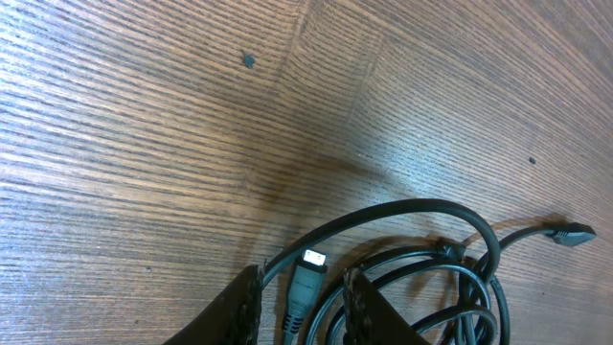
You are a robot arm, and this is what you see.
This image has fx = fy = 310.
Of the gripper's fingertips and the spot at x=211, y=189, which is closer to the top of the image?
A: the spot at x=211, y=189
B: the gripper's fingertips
A

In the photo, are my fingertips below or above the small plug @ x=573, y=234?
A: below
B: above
A

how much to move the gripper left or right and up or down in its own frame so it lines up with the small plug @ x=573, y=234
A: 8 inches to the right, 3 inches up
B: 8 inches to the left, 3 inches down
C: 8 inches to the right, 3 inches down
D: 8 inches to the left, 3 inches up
C

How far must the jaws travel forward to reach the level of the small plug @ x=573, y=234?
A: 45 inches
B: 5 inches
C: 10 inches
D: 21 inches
B

